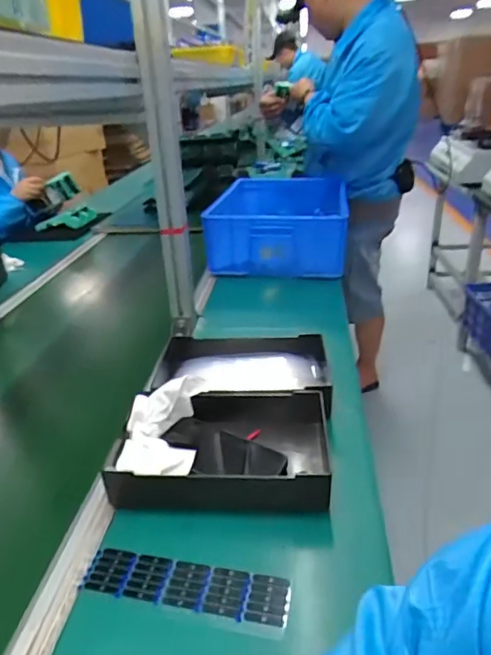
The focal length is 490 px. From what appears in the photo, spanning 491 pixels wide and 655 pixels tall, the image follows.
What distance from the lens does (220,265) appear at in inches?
47.82

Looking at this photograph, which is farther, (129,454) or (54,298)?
(54,298)

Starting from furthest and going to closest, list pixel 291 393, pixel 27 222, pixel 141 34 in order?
pixel 27 222 > pixel 141 34 > pixel 291 393

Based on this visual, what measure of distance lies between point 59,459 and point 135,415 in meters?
0.341

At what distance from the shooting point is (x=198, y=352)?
2.709ft

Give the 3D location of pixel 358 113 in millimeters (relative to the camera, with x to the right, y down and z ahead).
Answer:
(321, -609, 1396)

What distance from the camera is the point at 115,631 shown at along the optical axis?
441 millimetres

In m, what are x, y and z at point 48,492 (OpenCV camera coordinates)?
(-0.337, 0.283, 0.842)

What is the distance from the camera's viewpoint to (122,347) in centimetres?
143.7

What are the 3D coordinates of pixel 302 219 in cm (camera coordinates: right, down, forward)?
(13.0, -24.7, 112.5)

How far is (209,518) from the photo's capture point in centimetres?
55.5

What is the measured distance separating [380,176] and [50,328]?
1.130 metres

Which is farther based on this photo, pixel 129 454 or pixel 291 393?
pixel 291 393

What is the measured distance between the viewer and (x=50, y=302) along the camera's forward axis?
1.451 meters

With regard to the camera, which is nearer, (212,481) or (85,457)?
(212,481)

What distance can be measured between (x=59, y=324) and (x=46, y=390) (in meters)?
0.523

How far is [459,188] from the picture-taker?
2339mm

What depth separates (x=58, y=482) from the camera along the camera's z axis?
860 mm

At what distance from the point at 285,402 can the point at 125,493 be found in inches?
9.47

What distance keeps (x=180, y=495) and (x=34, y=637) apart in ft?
0.597

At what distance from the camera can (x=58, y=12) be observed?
0.734 meters

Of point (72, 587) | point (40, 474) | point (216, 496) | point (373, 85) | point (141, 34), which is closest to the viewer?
point (72, 587)

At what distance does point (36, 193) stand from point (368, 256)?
4.119 feet
